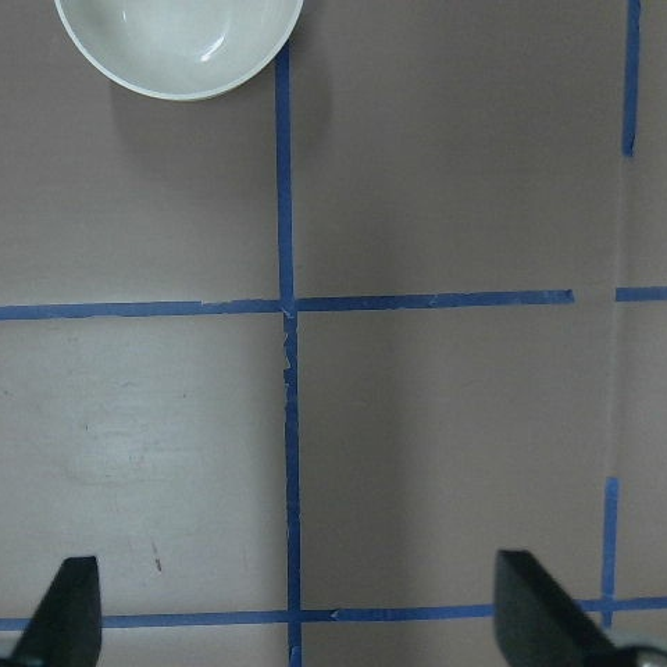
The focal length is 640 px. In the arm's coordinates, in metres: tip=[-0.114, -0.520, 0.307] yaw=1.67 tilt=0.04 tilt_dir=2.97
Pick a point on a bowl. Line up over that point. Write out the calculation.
Bowl: at (170, 49)
Where the gripper would land: (258, 384)
Gap right in the image ~ -0.057 m
Gap up in the image ~ 0.237 m
Image right, in the arm's axes = (cos(yaw), sin(yaw)) = (cos(1.67), sin(1.67)) = (-0.099, 0.995)
Image up, in the arm's axes = (-sin(yaw), cos(yaw)) = (-0.995, -0.099)
Move = gap right * image right + gap up * image up = -0.057 * (-0.099, 0.995) + 0.237 * (-0.995, -0.099) = (-0.230, -0.080) m
New position = tip + move = (-0.114, -0.520) + (-0.230, -0.080) = (-0.344, -0.600) m
Distance to move = sqrt((-0.230)**2 + (-0.080)**2) = 0.244 m
Lined up already (within 0.02 m)? 0.244 >= 0.02, so no
